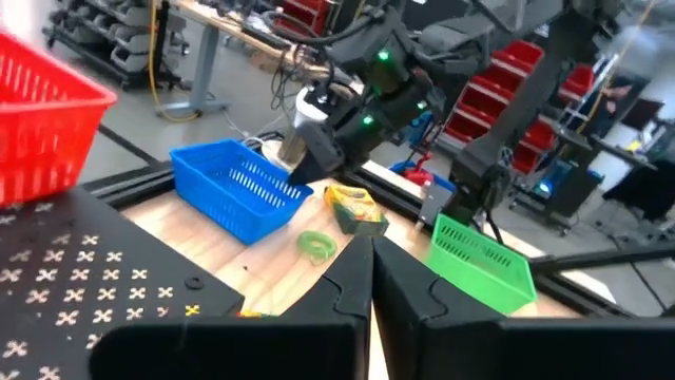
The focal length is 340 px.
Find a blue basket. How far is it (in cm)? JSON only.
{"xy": [224, 170], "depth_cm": 49.9}
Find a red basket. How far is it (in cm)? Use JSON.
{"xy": [55, 103], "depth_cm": 14.7}
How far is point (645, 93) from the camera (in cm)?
344.1
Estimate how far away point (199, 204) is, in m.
0.413
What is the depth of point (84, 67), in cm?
254.6
